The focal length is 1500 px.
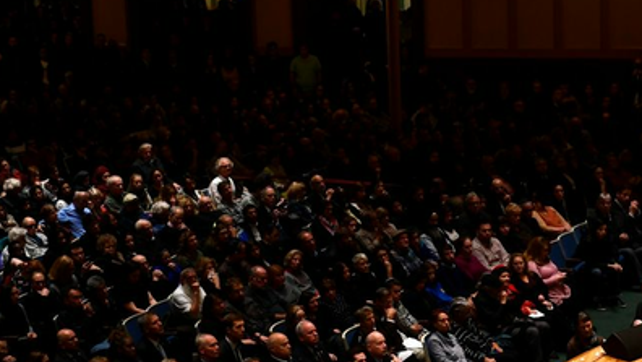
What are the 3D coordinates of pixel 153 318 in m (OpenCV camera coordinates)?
(-1.25, 1.03, 11.34)

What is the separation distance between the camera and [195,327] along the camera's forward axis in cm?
1206

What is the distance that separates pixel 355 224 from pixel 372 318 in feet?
10.5

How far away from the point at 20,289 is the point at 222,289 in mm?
1809

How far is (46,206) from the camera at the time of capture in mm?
13853

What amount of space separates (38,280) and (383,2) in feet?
35.1

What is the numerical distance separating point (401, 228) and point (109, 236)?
367cm

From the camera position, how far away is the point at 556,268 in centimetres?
1380

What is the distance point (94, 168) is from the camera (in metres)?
17.1

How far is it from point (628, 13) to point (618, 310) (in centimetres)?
759

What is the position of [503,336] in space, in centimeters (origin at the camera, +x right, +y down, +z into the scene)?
(152, 129, 1249)

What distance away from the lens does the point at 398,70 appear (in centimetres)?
1786

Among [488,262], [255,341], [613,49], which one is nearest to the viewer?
[255,341]

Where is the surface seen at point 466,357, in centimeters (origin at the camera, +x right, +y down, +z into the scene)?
(117, 142, 1207)

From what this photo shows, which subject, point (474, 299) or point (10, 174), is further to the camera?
point (10, 174)

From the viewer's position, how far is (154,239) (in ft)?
45.7

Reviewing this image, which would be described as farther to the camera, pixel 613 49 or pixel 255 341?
pixel 613 49

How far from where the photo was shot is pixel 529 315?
12.8 metres

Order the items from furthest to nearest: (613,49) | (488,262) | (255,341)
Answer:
(613,49) > (488,262) > (255,341)

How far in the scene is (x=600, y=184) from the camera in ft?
50.3

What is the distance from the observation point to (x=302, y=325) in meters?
11.1

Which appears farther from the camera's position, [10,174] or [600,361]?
[10,174]

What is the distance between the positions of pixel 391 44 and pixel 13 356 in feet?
25.7
